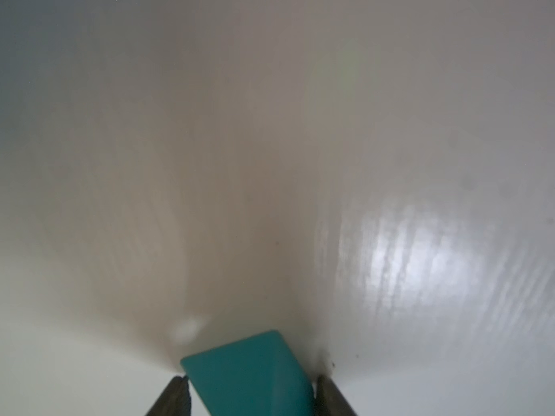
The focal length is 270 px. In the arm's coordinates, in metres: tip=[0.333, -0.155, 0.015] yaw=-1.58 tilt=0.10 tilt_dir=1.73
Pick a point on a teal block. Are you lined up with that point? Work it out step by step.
Teal block: at (249, 378)
Where the gripper would land: (253, 379)
Error right in the image ≈ 0.000 m
Error up in the image ≈ 0.016 m
Image right, in the arm's axes = (cos(yaw), sin(yaw)) = (cos(-1.58), sin(-1.58)) = (-0.009, -1.000)
Image up, in the arm's axes = (-sin(yaw), cos(yaw)) = (1.000, -0.009)
Move = error right · image right + error up · image up = 0.000 · (-0.009, -1.000) + 0.016 · (1.000, -0.009) = (0.016, 0.000) m
Target = tip + move = (0.333, -0.155) + (0.016, 0.000) = (0.349, -0.155) m
Distance to move = √(0.016² + 0.000²) = 0.016 m
Lined up (within 0.02 m)? 0.016 < 0.02, so yes
